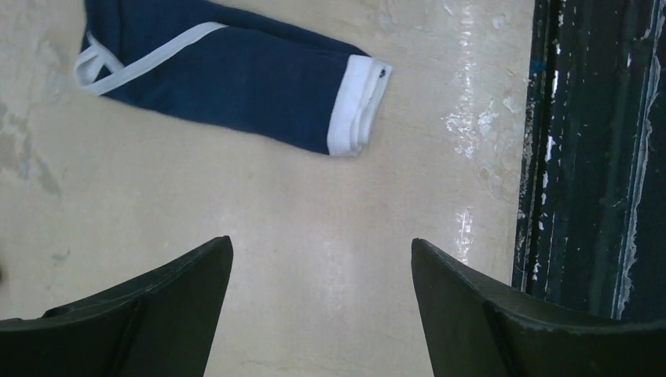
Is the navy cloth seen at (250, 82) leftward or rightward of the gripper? left
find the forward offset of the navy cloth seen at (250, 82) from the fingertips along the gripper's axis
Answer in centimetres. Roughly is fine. 12 cm
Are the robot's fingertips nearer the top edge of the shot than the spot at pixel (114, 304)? yes
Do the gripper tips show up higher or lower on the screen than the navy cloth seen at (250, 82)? lower
